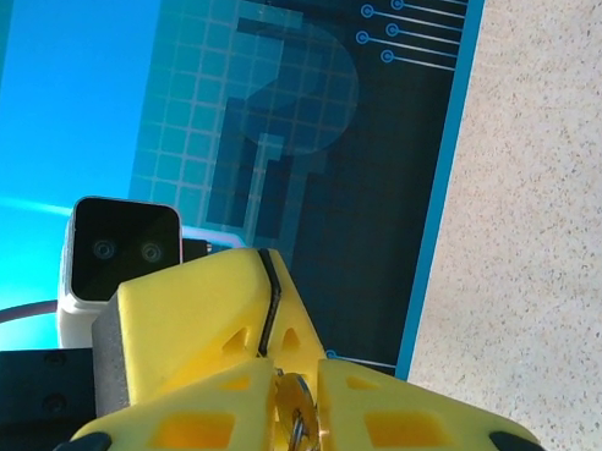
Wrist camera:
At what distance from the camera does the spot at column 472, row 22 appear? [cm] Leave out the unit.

63.4

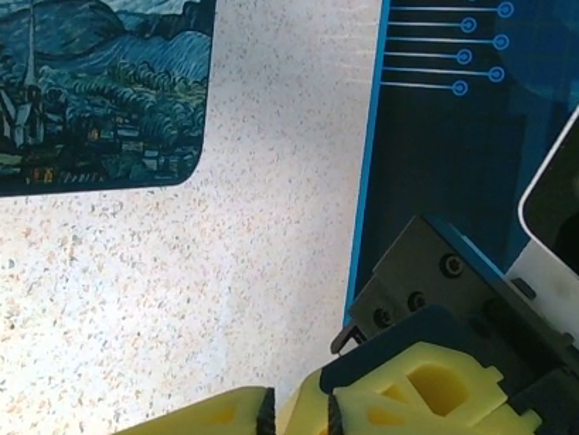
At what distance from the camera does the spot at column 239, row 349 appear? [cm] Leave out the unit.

40.9

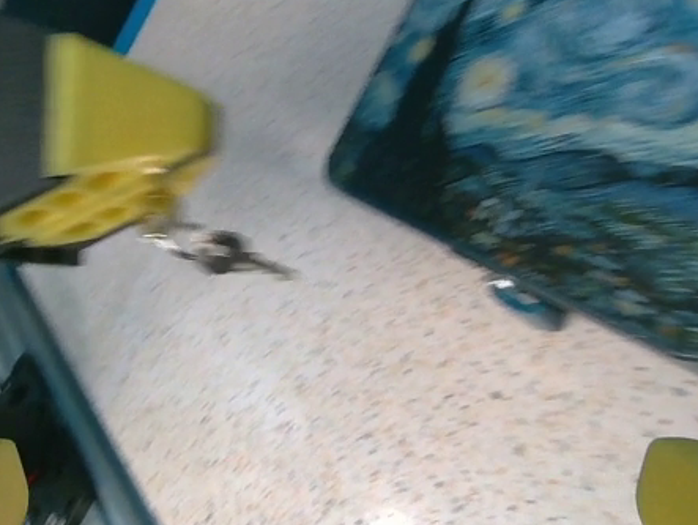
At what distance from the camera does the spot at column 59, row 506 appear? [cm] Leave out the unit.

44.3

